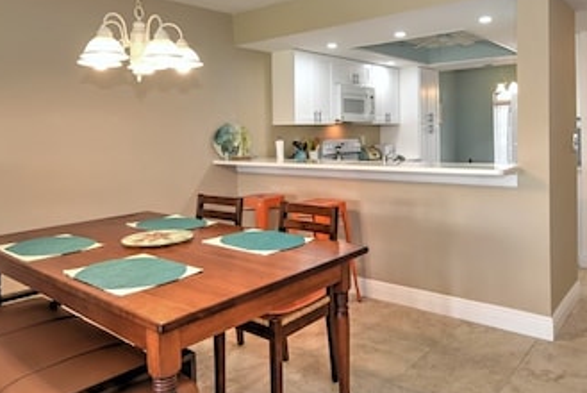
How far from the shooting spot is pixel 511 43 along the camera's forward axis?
4.55 m

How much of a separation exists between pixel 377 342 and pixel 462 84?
517cm

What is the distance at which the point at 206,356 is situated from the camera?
3.01 meters

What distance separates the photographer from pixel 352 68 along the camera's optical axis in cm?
525

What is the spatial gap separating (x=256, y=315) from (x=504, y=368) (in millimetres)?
1589

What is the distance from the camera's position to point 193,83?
4156mm

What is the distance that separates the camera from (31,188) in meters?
3.34

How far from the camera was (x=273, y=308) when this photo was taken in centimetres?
186

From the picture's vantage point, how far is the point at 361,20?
347cm

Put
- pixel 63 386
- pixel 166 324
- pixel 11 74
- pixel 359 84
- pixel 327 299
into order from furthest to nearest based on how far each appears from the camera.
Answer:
pixel 359 84
pixel 11 74
pixel 327 299
pixel 63 386
pixel 166 324

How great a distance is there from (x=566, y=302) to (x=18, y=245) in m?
3.23

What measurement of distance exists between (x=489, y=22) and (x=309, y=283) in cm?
279

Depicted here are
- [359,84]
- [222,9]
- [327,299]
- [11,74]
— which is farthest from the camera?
[359,84]

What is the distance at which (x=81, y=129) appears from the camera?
353 cm

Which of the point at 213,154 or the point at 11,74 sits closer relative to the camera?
the point at 11,74

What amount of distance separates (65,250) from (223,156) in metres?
2.32

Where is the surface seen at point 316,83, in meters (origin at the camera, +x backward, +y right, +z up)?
(-4.82, 0.25, 1.17)

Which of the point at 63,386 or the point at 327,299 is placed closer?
the point at 63,386

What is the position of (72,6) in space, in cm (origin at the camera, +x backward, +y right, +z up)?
(-338, -157, 136)

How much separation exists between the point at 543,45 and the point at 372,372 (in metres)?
2.08

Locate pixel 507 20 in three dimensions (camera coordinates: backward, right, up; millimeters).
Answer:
(-3562, 1682, 1380)

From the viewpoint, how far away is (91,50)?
2.09 metres

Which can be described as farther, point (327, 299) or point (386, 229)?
point (386, 229)
